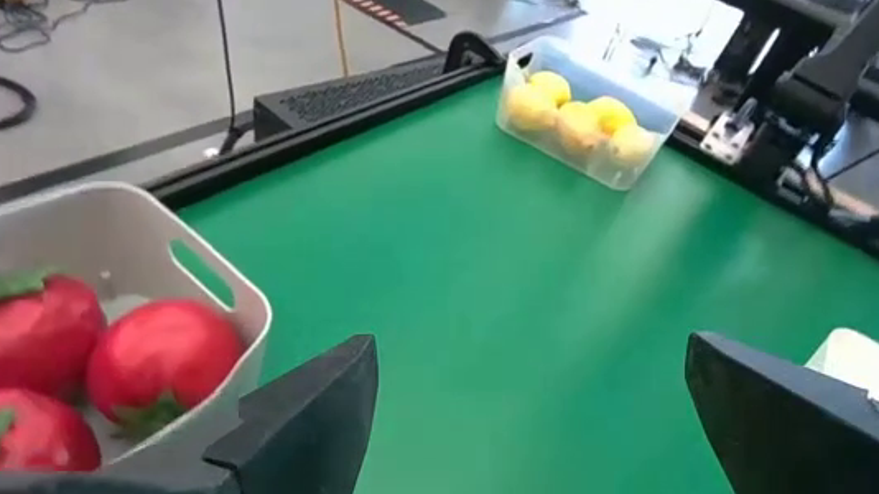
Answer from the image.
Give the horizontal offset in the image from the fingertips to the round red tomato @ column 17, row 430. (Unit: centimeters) left 19.2 cm
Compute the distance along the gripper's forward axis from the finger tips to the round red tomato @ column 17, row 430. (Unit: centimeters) 7.6 cm
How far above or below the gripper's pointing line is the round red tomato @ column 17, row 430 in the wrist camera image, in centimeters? down 7.4 cm
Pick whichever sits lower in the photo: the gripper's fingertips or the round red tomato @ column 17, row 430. the round red tomato @ column 17, row 430
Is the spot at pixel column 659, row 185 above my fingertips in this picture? yes
